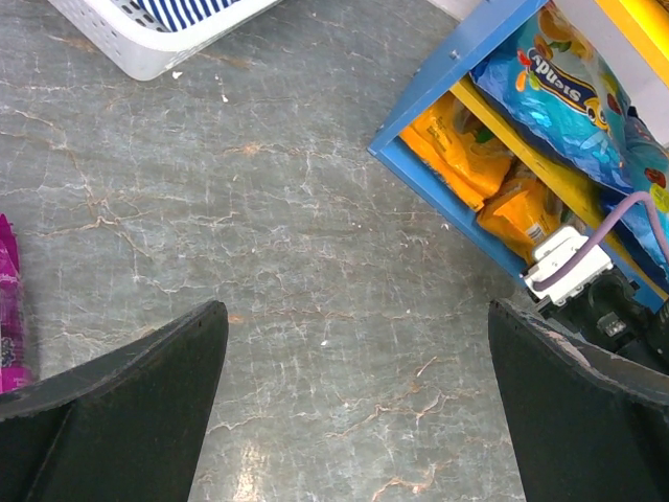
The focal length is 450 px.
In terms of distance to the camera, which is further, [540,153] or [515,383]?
[540,153]

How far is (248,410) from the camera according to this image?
1.216 feet

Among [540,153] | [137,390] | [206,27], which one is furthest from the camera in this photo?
[540,153]

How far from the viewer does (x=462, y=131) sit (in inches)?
20.02

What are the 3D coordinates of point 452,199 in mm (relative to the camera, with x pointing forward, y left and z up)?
(541, -143, 63)

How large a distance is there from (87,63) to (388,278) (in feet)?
1.113

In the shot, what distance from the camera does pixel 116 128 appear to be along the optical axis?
1.290 feet

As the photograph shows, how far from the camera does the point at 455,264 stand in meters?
0.527

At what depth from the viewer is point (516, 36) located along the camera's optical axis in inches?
15.65

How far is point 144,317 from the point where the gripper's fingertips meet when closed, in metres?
0.260

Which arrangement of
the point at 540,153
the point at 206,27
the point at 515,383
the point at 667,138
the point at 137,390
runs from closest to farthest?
the point at 137,390
the point at 515,383
the point at 206,27
the point at 540,153
the point at 667,138

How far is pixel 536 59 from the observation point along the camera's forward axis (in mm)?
408

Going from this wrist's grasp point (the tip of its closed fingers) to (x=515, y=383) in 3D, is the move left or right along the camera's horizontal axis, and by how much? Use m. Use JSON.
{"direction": "right", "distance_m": 0.042}

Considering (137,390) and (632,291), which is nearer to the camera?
(137,390)

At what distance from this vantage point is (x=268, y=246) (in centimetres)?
42.4

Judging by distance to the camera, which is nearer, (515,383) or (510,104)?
(515,383)

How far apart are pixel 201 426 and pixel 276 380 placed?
0.885ft

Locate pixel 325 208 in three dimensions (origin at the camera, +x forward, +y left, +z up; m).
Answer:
(0.467, 0.008, 0.043)

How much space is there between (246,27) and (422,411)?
1.455ft

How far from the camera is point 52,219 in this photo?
34.9 cm

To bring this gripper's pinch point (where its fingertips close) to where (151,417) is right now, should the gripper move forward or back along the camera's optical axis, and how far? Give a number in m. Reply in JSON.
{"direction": "back", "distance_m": 0.052}

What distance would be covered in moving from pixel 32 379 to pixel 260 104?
1.022 ft

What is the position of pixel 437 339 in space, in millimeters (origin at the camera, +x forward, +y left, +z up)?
(482, -112, -95)

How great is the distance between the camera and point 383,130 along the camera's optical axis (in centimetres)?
50.2

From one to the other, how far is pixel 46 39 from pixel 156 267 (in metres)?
0.214

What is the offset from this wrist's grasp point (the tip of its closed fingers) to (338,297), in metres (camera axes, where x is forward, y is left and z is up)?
(0.292, 0.003, -0.026)

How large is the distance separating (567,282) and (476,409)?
0.180 metres
